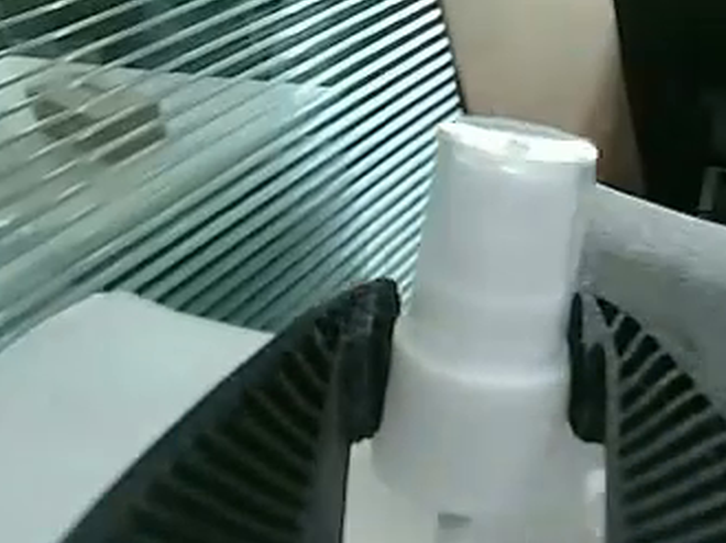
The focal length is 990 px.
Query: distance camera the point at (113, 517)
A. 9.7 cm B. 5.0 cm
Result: A. 9.7 cm
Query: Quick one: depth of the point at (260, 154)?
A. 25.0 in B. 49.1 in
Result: B. 49.1 in
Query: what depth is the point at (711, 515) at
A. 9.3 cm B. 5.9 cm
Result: A. 9.3 cm
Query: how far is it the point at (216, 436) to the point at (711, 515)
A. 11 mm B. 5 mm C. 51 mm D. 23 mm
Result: C. 51 mm
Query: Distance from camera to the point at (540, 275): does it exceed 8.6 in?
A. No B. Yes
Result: A. No
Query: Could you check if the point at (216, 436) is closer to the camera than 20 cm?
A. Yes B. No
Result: A. Yes
